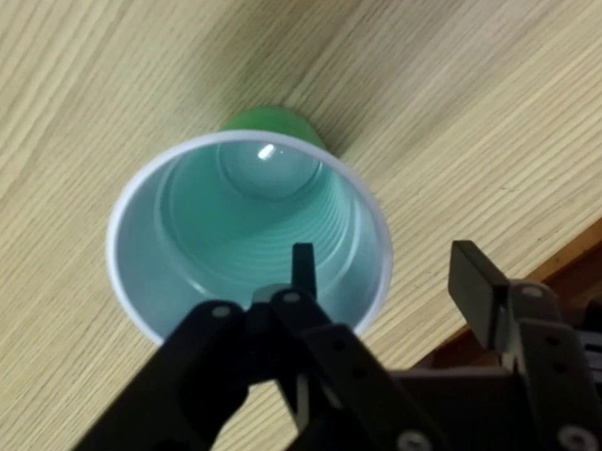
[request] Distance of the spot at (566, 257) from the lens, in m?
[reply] approximately 1.119 m
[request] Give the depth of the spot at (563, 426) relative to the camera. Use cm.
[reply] approximately 7.3 cm
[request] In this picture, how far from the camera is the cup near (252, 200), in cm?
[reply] approximately 25.9 cm
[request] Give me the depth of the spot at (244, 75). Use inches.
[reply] approximately 9.3 in
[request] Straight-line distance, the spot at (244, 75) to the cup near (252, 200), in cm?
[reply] approximately 6.7 cm
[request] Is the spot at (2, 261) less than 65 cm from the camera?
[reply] yes
